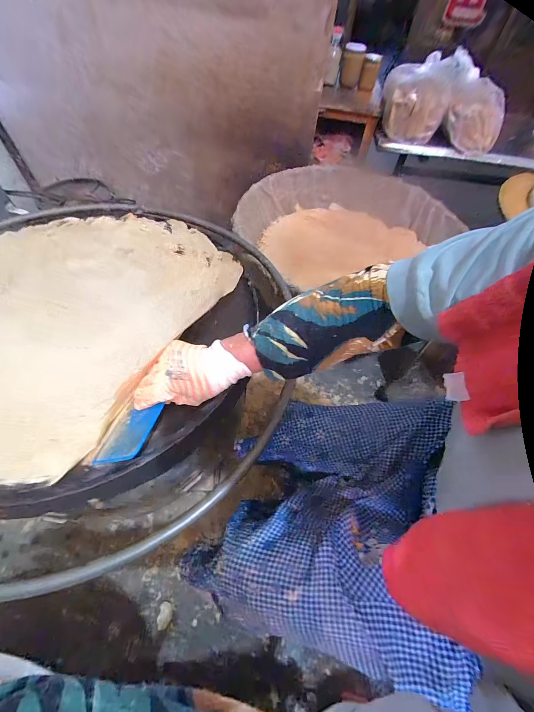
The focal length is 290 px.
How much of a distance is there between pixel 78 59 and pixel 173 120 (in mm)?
364

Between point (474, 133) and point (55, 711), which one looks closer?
point (55, 711)

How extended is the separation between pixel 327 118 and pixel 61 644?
5.432 ft

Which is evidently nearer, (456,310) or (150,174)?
(456,310)

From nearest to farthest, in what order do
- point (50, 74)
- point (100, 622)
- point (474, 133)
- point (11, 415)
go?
point (11, 415), point (100, 622), point (474, 133), point (50, 74)

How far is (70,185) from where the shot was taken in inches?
45.29

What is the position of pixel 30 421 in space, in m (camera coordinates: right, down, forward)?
(-0.339, 0.094, 0.412)

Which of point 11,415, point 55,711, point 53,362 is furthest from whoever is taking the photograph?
point 53,362

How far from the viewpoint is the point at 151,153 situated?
4.085ft

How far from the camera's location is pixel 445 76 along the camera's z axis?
84.6cm

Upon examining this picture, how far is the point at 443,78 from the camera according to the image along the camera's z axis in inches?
33.39

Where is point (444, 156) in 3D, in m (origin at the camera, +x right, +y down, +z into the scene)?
(0.583, -0.656, 0.947)

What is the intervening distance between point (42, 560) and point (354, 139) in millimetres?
1671

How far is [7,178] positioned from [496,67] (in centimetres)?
182.9

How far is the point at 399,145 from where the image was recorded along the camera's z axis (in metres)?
0.931

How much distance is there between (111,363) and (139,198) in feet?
4.041

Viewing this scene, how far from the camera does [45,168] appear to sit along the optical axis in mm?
1263

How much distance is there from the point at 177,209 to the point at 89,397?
127.2 cm

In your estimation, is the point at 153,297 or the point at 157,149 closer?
the point at 153,297

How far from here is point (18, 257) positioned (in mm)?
611

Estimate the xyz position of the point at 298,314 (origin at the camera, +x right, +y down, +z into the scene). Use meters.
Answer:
(0.040, -0.053, 0.364)

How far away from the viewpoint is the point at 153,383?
0.371m

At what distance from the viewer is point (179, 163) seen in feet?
4.050
